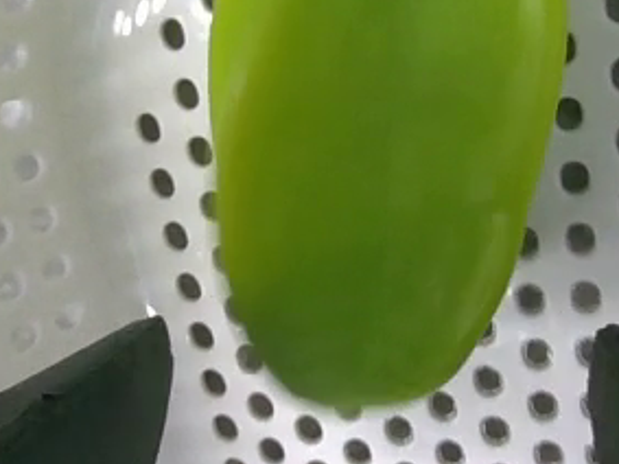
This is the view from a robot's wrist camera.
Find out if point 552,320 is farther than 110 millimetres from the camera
Yes
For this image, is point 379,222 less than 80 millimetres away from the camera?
No
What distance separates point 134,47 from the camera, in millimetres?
183
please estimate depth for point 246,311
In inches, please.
6
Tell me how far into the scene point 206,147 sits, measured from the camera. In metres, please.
0.18
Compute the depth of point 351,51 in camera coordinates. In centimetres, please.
12
